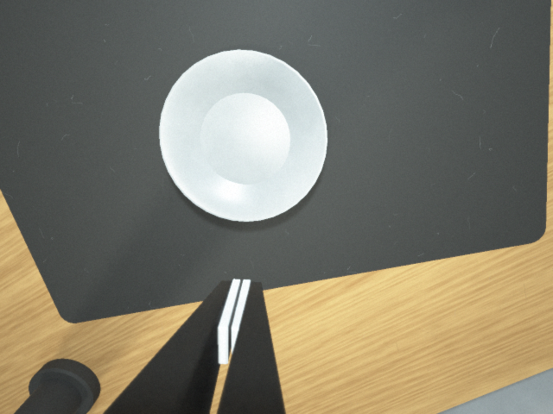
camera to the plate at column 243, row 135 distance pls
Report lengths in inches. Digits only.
13.4

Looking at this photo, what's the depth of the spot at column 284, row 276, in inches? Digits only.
15.4

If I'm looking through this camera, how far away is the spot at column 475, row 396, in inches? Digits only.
17.2

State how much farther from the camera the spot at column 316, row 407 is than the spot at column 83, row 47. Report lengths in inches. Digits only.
5.0

